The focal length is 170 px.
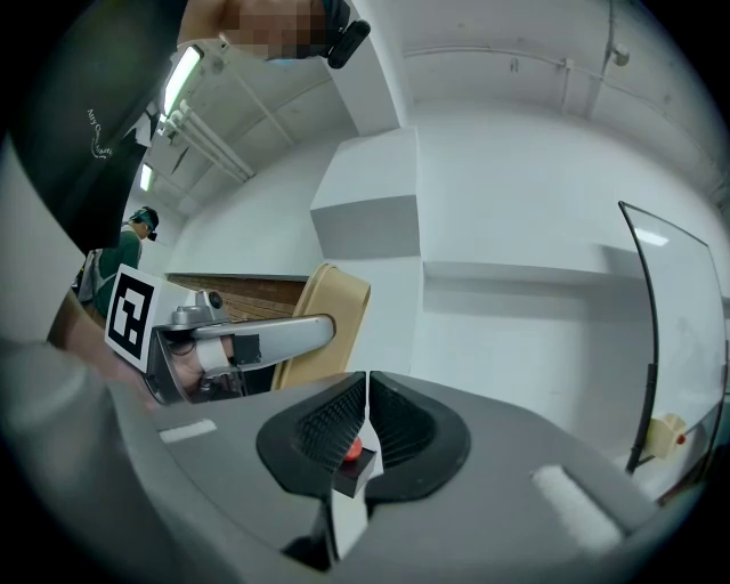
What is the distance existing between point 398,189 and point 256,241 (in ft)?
3.535

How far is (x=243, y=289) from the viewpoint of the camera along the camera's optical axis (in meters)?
1.118

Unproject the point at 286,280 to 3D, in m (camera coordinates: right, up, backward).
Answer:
(-0.456, 0.057, -0.915)

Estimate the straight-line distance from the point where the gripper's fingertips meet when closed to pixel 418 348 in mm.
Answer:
500

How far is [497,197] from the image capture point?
0.533 metres

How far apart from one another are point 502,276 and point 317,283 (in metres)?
0.683

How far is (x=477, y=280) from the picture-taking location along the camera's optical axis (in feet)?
2.031

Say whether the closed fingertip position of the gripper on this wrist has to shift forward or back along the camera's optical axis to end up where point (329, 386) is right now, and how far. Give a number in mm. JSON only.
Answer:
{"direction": "back", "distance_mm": 23}

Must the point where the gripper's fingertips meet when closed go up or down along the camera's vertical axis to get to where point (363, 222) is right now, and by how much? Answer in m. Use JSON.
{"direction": "up", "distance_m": 0.286}

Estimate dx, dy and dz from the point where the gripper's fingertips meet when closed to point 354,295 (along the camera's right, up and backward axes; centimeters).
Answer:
(-0.6, 4.7, -5.4)

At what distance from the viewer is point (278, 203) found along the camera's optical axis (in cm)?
115.1

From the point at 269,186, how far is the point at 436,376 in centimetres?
192.3

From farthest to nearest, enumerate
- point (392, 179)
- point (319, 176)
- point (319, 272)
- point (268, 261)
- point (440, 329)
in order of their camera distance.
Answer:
point (319, 176), point (268, 261), point (440, 329), point (392, 179), point (319, 272)

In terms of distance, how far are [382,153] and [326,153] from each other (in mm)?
947

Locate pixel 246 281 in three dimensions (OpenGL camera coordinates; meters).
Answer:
(-0.901, 0.067, -1.128)

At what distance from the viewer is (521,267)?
0.458m

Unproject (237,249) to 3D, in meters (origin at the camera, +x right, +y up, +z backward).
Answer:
(-1.036, 0.327, -1.162)

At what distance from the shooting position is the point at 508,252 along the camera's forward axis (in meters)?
0.473

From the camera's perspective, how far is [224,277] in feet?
4.198

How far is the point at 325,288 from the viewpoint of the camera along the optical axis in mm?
155

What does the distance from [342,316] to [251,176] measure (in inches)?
103.88

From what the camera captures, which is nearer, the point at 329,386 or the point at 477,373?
the point at 329,386

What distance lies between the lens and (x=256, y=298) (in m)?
1.036

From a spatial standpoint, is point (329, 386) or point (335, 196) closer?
point (329, 386)

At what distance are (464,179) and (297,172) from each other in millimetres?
1323

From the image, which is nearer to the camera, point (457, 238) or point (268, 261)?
point (457, 238)

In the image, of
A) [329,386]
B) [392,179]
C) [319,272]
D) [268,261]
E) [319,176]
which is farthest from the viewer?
[319,176]
